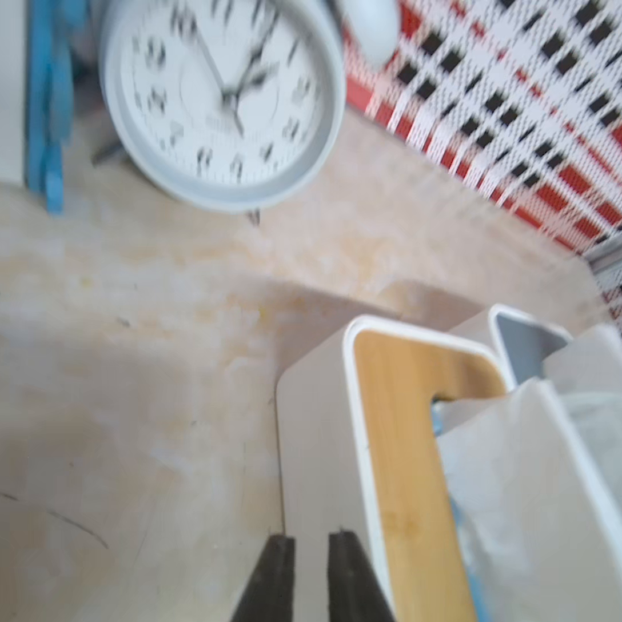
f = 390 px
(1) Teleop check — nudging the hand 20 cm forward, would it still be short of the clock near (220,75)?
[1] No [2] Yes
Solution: [1]
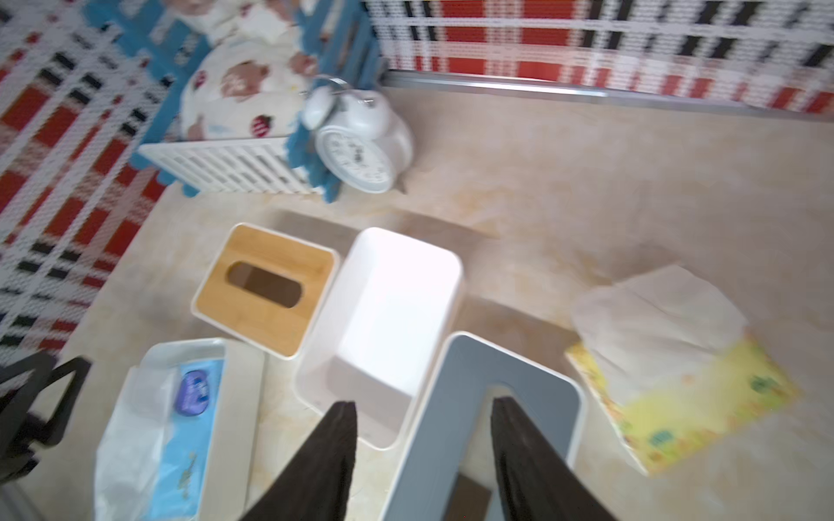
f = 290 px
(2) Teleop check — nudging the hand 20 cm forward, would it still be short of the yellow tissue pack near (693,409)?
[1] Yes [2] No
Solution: [2]
